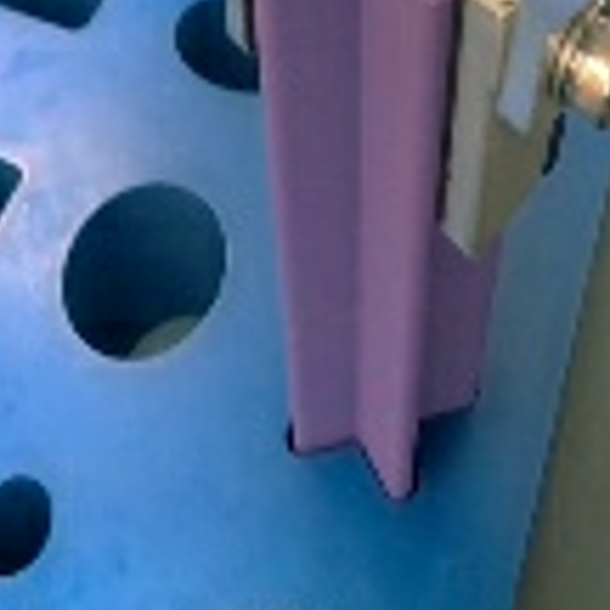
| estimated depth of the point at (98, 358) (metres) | 0.222 |
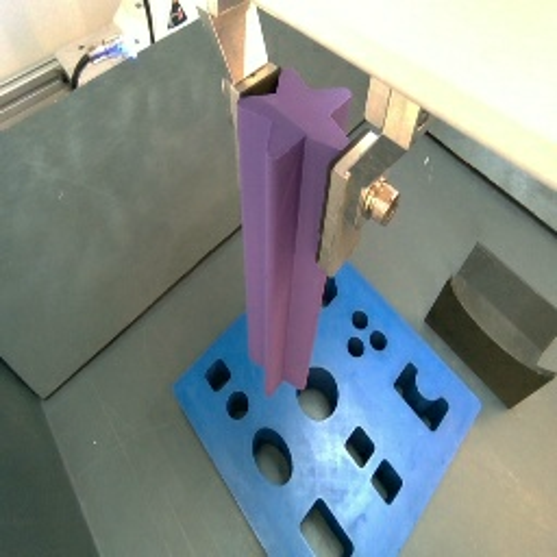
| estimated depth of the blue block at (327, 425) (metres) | 0.340 |
